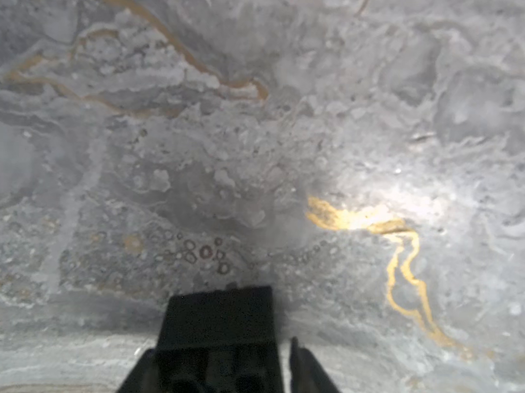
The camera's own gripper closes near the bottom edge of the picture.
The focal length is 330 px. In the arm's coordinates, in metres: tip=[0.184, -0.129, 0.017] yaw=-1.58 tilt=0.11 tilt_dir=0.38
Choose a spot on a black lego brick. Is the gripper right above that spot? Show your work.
Black lego brick: at (216, 321)
Spot straight below the gripper: (229, 368)
Gap right in the picture ≈ -0.003 m
Gap up in the picture ≈ 0.017 m
Picture right, in the arm's axes = (cos(yaw), sin(yaw)) = (cos(-1.58), sin(-1.58)) = (-0.009, -1.000)
Picture up, in the arm's axes = (-sin(yaw), cos(yaw)) = (1.000, -0.009)
Move = gap right × picture right + gap up × picture up = -0.003 × (-0.009, -1.000) + 0.017 × (1.000, -0.009) = (0.017, 0.003) m
Target = tip + move = (0.184, -0.129) + (0.017, 0.003) = (0.201, -0.126) m
Length of the move = √(0.017² + 0.003²) = 0.017 m
Lined up (within 0.02 m)? 0.017 < 0.02, so yes
